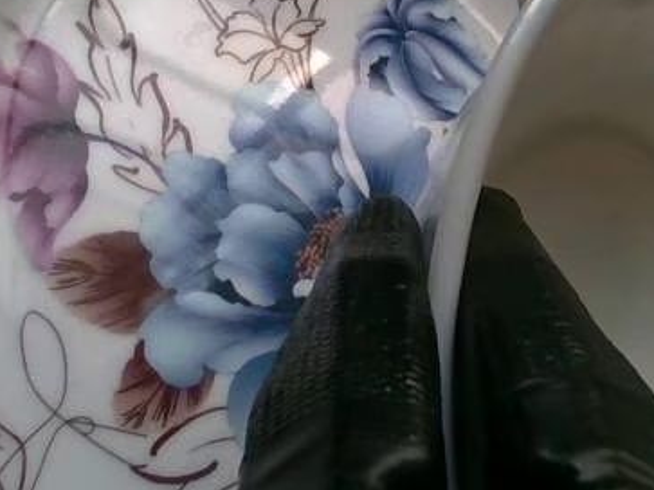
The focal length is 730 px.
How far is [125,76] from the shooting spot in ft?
0.422

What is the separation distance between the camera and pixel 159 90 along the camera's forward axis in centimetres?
13.1

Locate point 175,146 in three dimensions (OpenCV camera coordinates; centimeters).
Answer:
(-2.7, -1.8, 13.0)

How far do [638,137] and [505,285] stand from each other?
78 millimetres

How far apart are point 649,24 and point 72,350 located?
0.102m

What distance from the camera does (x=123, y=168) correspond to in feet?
0.411

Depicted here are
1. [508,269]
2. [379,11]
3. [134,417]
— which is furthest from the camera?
[379,11]

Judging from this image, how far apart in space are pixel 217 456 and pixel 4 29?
7.8cm

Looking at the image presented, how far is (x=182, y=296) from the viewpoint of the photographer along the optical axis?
0.126m

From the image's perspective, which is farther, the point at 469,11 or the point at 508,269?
the point at 469,11

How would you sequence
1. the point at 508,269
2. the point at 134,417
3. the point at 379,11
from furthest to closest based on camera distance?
1. the point at 379,11
2. the point at 134,417
3. the point at 508,269

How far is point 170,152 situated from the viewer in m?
0.129

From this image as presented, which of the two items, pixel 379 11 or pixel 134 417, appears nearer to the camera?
pixel 134 417

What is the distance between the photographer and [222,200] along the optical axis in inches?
5.21

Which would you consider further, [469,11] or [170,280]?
[469,11]

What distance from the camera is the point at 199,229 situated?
0.130 m

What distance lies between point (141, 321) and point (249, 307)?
1.9 cm

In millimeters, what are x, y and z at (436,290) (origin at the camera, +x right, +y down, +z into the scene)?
(11, 4, 73)

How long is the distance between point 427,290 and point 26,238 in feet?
0.241

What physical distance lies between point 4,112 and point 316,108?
0.056 m

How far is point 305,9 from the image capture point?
0.149 m

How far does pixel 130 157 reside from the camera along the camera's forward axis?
12.6 cm

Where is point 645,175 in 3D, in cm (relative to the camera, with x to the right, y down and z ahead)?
(6.0, -1.3, 13.4)
